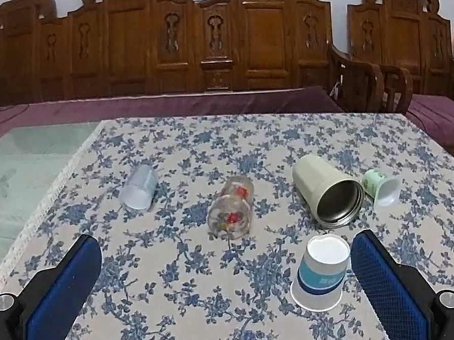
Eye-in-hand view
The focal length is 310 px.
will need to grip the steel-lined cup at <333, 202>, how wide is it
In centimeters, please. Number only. 8.0
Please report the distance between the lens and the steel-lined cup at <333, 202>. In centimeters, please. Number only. 51.8
